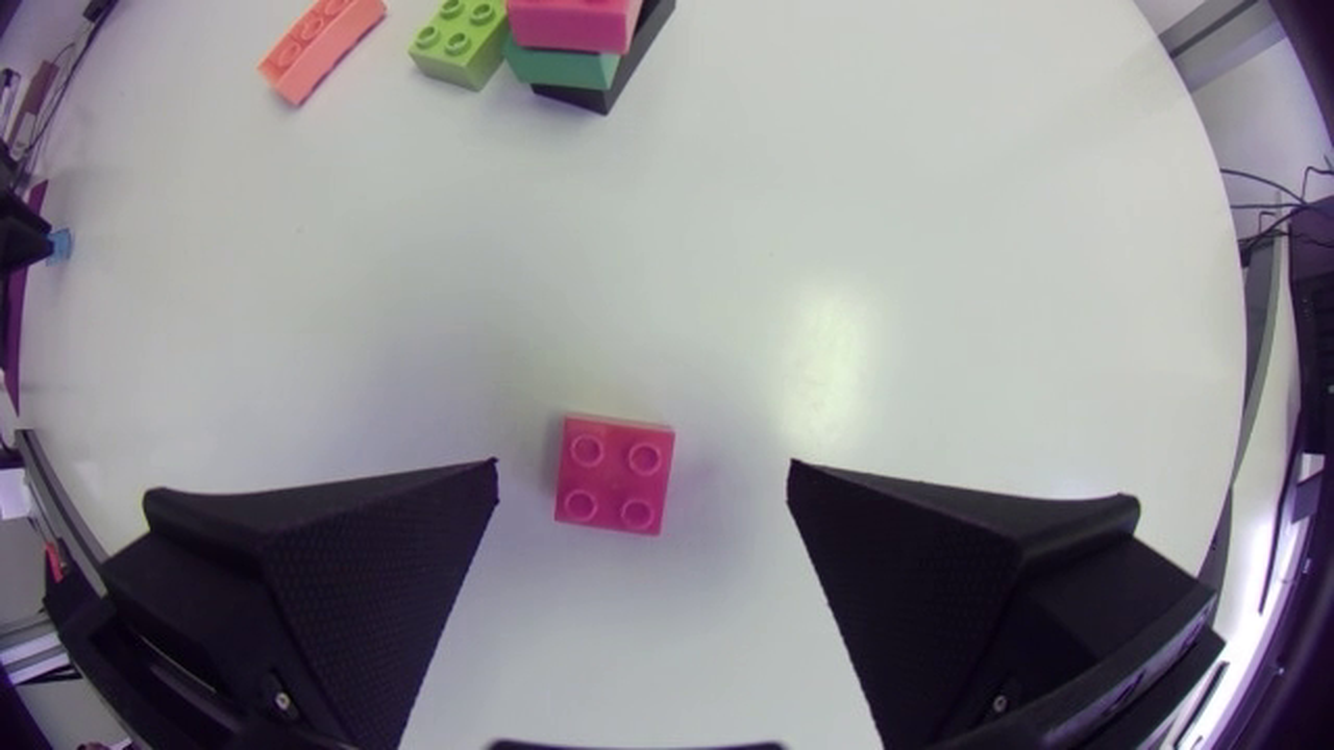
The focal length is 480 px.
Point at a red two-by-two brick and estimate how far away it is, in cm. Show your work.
Position in the image: (615, 478)
Opposite edges: (557, 466), (668, 483)
Span in pixels = √((668 - 557)² + (483 - 466)²) = 112 px
True span ≈ 3.1 cm
Distance = focal length · true span / span in pixels = 480 · 3.1 / 112 = 13.3 cm
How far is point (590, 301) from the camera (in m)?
0.151
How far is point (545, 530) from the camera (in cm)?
14.7
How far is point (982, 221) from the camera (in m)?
0.151
